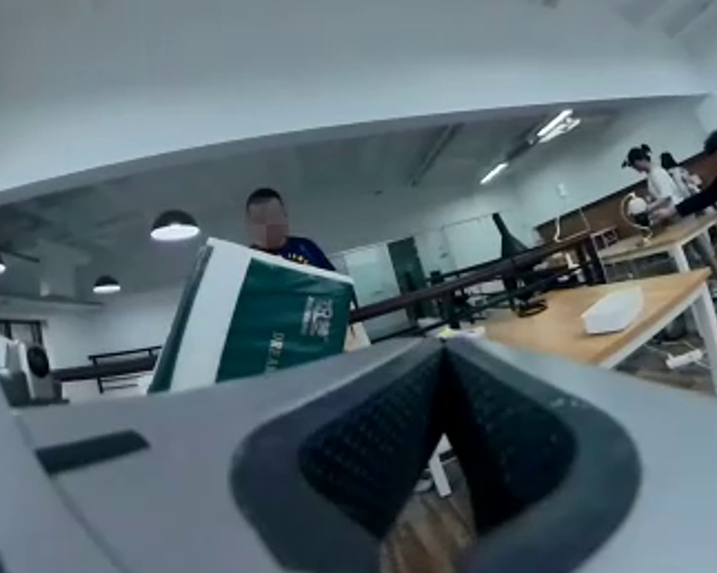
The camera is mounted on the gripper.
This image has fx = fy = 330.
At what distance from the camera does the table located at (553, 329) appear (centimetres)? 109.4 cm
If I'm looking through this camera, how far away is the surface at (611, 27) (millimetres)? 2383 mm
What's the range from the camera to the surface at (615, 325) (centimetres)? 79.7 cm
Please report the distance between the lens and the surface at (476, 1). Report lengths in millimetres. 2190 mm
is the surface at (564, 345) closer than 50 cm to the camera No
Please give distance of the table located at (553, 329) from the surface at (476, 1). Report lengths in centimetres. 298.5 cm
